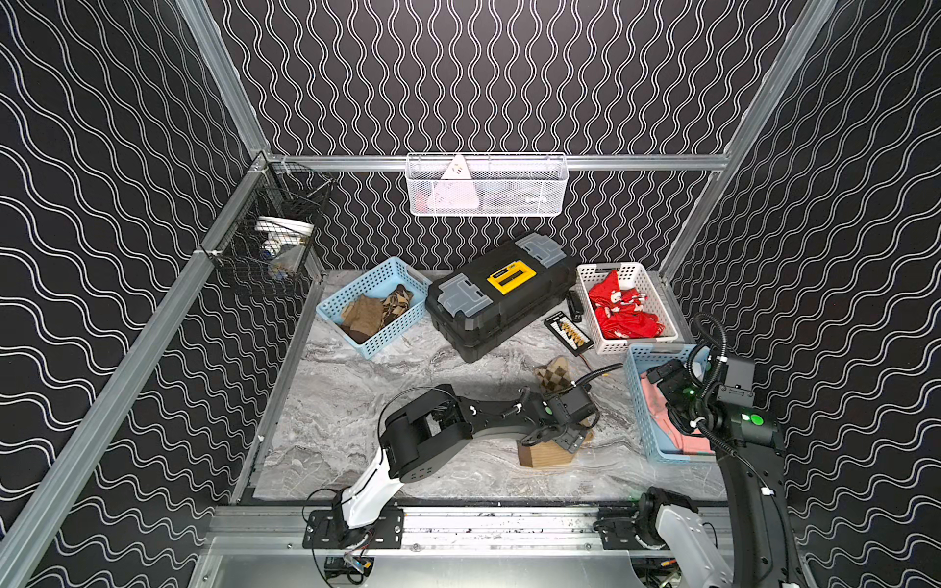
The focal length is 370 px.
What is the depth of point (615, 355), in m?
1.018
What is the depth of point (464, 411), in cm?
52.6
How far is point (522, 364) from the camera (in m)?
1.012
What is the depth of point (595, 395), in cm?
95.2
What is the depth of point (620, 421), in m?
0.909
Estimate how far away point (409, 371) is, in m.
1.000
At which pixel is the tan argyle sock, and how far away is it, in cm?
(398, 302), 106.4 cm
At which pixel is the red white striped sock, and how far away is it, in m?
(622, 324), 1.001 m
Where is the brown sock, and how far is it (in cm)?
(361, 317), 100.5 cm
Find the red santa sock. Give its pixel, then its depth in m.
(607, 303), 1.034 m
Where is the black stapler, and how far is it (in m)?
(574, 305), 1.102 m
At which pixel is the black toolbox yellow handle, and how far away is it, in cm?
(464, 305), 90.9 cm
